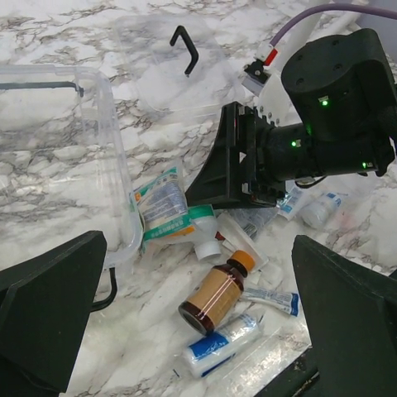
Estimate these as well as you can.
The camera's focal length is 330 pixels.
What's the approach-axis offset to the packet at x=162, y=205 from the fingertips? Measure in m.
roughly 0.150 meters
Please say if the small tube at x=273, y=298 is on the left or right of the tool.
right
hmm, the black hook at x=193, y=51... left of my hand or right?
left
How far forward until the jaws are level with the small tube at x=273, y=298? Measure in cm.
roughly 8.0 centimeters
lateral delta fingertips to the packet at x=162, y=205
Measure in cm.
4.6 centimeters left
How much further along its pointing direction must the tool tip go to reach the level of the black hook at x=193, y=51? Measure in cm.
roughly 41.5 centimeters
